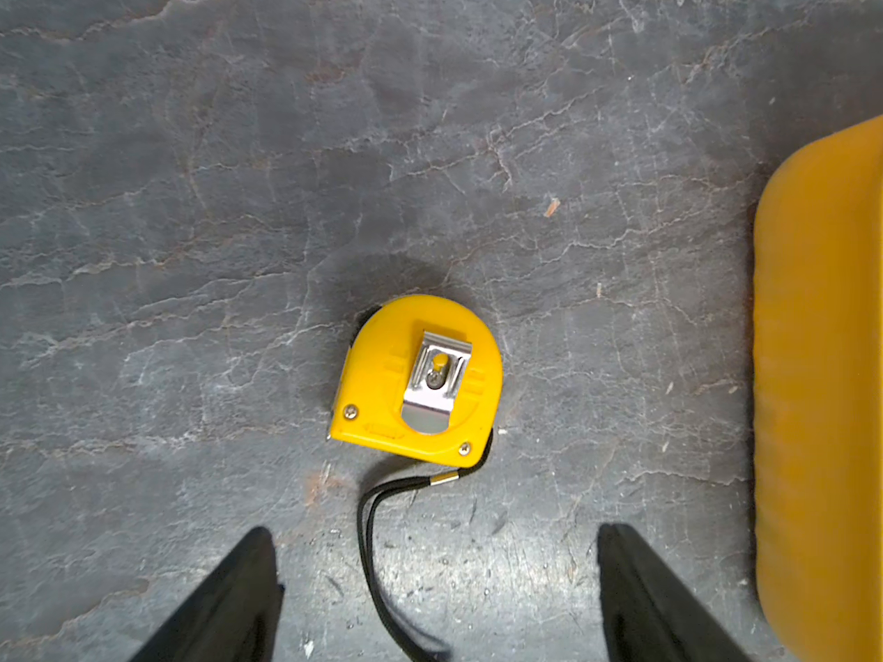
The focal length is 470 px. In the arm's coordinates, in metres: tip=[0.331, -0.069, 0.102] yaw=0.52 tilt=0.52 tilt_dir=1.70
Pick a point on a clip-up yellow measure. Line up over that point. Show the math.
Clip-up yellow measure: at (419, 390)
Where the gripper would land: (389, 452)
Gap right in the picture ≈ 0.011 m
Gap up in the picture ≈ 0.020 m
Picture right, in the arm's axes = (cos(yaw), sin(yaw)) = (cos(0.52), sin(0.52)) = (0.868, 0.497)
Picture up, in the arm's axes = (-sin(yaw), cos(yaw)) = (-0.497, 0.868)
Move = gap right · picture right + gap up · picture up = 0.011 · (0.868, 0.497) + 0.020 · (-0.497, 0.868) = (0.000, 0.023) m
Target = tip + move = (0.331, -0.069) + (0.000, 0.023) = (0.331, -0.046) m
Distance to move = √(0.000² + 0.023²) = 0.023 m
Lined up before the move (within 0.02 m)? 0.023 ≥ 0.02, so no
